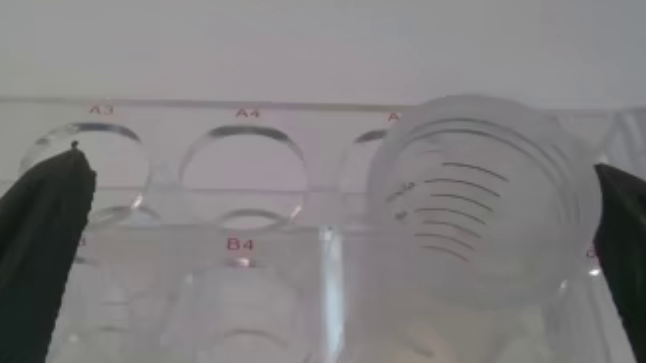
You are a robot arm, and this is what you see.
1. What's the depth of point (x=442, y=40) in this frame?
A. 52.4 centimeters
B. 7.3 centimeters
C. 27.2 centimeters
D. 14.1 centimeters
C
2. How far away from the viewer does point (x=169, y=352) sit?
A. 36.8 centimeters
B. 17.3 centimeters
B
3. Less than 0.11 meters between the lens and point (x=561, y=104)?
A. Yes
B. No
B
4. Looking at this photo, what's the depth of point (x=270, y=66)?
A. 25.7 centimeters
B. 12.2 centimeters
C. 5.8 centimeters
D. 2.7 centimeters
A
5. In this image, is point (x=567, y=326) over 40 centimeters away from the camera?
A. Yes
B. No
B
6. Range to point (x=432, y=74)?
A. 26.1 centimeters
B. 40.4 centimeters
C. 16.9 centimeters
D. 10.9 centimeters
A
